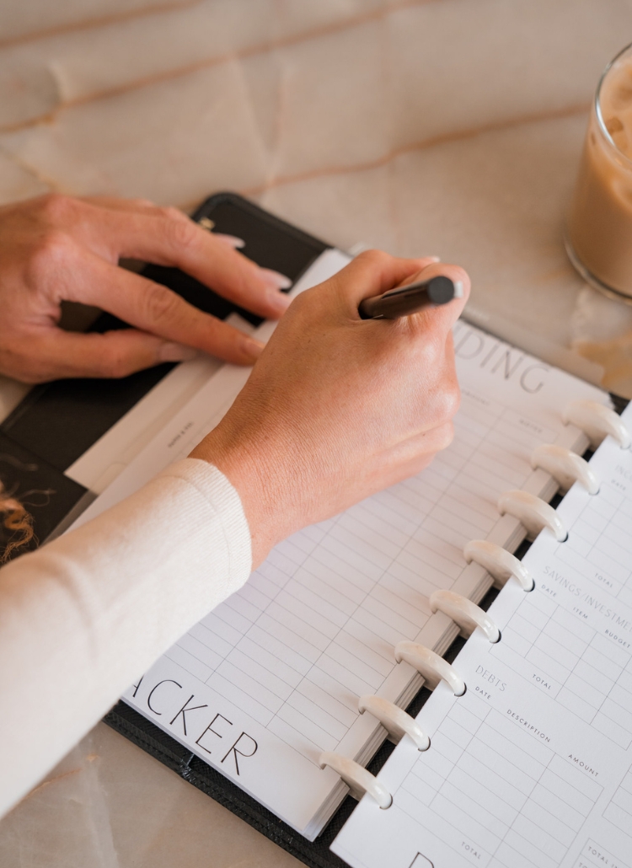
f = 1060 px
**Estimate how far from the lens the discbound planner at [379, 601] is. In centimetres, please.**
Approximately 44.2 cm.

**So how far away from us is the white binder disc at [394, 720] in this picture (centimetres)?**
Approximately 40.7 cm.

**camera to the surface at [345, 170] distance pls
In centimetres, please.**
Approximately 57.9 cm.

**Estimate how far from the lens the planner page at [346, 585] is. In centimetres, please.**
Approximately 44.7 cm.

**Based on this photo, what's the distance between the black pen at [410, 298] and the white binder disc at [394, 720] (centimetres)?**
Approximately 16.1 cm.

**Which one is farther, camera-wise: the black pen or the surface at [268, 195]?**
The surface at [268, 195].

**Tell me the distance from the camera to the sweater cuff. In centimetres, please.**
Approximately 40.3 cm.

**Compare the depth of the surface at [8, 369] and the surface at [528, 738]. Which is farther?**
The surface at [8, 369].

